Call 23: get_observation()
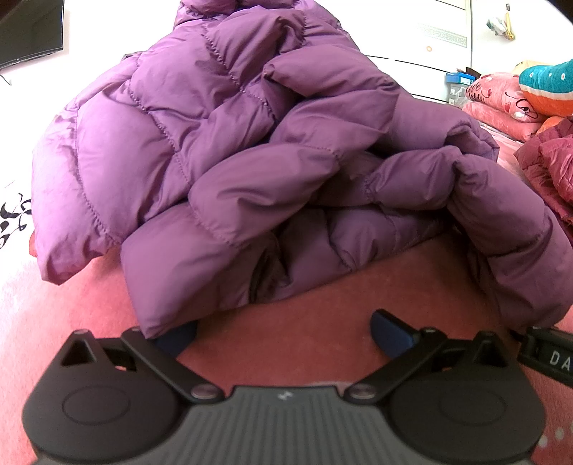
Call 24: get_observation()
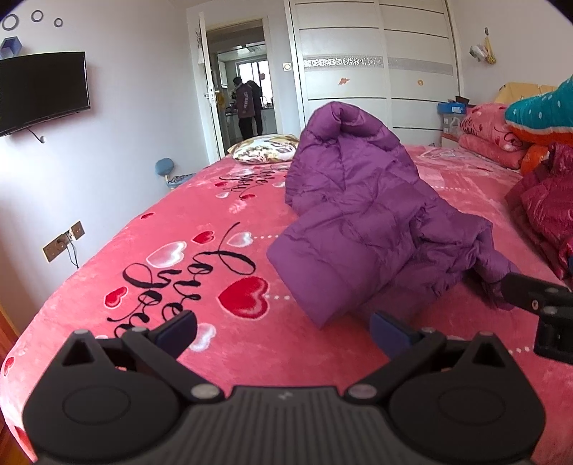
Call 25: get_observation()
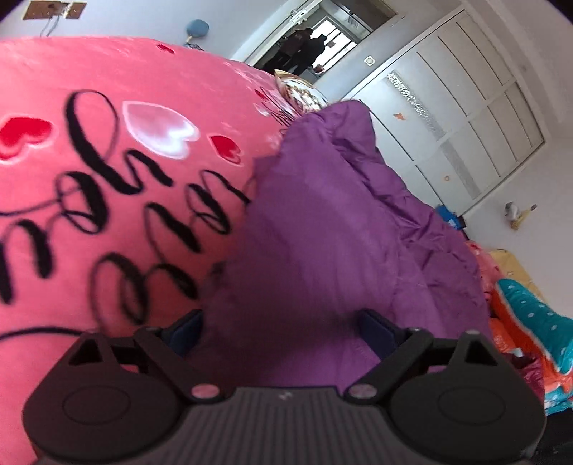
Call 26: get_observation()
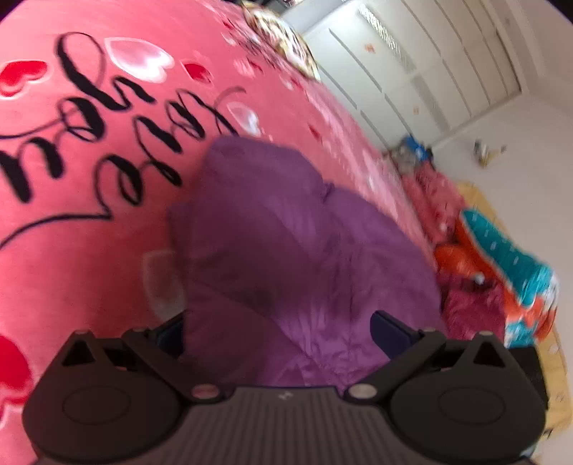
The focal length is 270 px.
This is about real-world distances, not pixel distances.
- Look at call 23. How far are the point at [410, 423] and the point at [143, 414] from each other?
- 6.0 cm
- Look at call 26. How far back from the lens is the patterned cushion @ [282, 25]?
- 64.7 cm
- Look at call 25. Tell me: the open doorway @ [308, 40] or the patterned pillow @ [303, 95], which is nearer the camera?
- The patterned pillow
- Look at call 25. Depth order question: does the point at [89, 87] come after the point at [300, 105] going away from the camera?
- No
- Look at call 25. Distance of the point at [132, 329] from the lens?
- 11.5 cm
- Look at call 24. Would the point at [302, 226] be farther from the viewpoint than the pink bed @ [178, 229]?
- No
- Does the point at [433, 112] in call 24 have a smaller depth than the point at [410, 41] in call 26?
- No
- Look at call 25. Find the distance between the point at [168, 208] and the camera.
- 17.8 cm
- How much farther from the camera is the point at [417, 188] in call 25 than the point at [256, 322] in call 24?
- 179.3 cm
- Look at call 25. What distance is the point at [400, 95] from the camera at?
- 175.6 cm
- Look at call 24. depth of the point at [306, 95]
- 206.3 cm
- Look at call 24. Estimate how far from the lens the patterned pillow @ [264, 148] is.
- 104.6 cm
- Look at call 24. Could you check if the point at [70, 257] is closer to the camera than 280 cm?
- Yes
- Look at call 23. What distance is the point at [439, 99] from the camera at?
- 165.1 cm
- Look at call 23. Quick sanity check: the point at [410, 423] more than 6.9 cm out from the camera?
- No
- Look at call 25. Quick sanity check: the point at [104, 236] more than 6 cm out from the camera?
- Yes
